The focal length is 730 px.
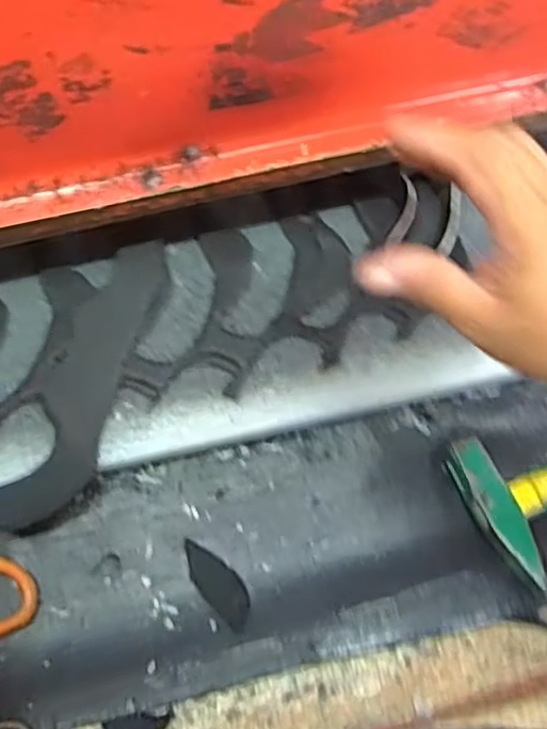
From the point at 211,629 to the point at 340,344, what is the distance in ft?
0.651

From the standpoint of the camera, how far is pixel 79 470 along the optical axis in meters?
0.460

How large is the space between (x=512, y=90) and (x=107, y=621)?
416 mm

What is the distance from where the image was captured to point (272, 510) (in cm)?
49.8

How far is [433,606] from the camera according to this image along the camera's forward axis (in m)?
0.470

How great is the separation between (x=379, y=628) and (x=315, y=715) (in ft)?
0.209

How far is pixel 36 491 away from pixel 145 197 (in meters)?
0.195

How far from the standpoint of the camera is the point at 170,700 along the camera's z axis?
0.448 metres

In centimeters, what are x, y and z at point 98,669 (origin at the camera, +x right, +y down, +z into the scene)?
(-10.7, 18.6, 45.4)

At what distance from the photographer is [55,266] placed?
0.491 metres

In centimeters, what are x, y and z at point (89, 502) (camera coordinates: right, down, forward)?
(-12.4, 9.2, 48.9)

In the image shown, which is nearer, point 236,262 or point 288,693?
point 288,693

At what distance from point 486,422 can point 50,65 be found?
36.4 cm

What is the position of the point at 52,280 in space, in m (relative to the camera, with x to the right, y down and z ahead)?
(-0.151, -0.058, 0.487)

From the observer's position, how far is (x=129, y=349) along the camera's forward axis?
47.6cm

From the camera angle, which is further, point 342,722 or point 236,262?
point 236,262

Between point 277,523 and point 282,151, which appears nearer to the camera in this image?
point 282,151

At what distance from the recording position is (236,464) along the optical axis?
0.503 meters

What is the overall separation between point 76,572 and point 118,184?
25.0 cm

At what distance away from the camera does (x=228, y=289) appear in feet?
1.631

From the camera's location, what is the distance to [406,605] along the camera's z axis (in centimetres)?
47.2
